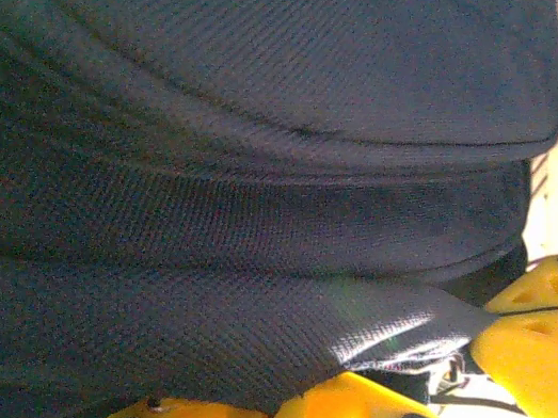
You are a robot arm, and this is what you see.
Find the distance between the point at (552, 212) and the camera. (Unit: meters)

~0.597 meters.

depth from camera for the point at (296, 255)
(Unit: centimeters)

~7.9 centimeters.

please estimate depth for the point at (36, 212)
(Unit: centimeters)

~6.3 centimeters.

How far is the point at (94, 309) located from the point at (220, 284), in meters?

~0.019 meters.

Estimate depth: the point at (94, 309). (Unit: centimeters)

~5.9 centimeters.

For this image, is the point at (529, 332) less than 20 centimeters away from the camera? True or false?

True.

